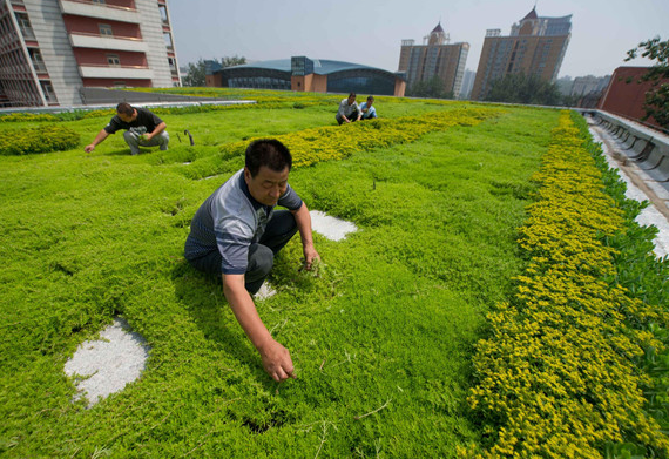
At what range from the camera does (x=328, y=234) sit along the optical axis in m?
3.95

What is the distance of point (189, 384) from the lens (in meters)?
1.94

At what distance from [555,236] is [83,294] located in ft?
16.4

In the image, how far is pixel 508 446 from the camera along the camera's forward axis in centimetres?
149

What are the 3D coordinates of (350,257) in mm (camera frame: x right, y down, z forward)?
(183, 326, 3314)

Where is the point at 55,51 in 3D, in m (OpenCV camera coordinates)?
(-26.10, -16.70, 26.87)

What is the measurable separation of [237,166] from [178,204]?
186 cm

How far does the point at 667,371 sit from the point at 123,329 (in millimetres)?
3956

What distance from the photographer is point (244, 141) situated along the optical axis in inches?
272

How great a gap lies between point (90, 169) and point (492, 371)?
7187mm

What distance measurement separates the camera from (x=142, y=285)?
2783 mm

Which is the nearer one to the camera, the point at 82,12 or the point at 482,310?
the point at 482,310

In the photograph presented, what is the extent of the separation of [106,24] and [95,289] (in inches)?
1571

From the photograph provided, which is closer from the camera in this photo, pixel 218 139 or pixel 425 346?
pixel 425 346

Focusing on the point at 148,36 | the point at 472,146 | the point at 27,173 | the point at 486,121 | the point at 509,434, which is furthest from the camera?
the point at 148,36

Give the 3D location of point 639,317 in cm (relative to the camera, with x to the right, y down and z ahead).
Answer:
(236, 68, 224)

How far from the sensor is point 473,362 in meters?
2.04

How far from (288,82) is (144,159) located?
6288cm

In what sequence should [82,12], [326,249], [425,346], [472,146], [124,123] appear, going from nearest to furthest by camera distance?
[425,346] < [326,249] < [124,123] < [472,146] < [82,12]

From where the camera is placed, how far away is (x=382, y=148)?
7.82 metres

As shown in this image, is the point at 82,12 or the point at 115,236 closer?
the point at 115,236

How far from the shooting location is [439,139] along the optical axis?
30.4 ft

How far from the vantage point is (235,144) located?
6667 millimetres
